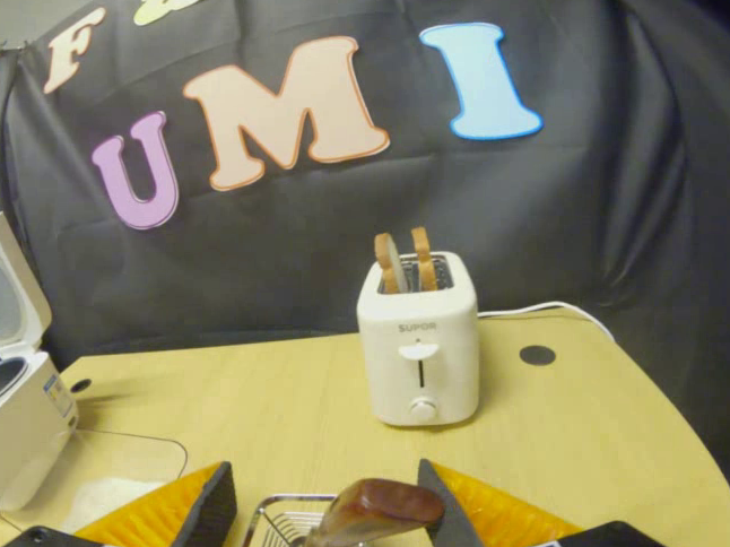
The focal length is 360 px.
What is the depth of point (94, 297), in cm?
85.2
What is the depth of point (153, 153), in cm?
66.3
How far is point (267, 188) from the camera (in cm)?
65.1
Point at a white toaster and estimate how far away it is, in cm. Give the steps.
Location: (416, 322)
Endpoints: (363, 345), (477, 335)
Size in pixels = sqrt((477 - 363)**2 + (345 - 335)**2) = 114 px
Real size ~ 11.5 cm
Distance from the camera = focal length * real size / size in pixels = 360 * 11.5 / 114 = 36.3 cm
